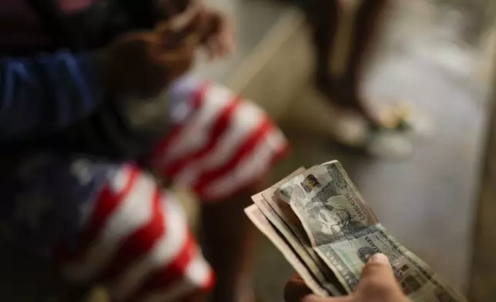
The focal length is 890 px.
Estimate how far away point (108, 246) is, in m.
0.783
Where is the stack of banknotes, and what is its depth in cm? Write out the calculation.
Position in the image: (337, 235)
Edges: (262, 192), (465, 300)
Size in the image = √((465 - 262)² + (300 - 192)²) = 230 px
True size ≈ 14.0 cm
Distance from the camera = focal length × true size / size in the image = 890 × 14.0 / 230 = 54.2 cm
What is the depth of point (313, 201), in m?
0.546
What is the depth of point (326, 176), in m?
0.559
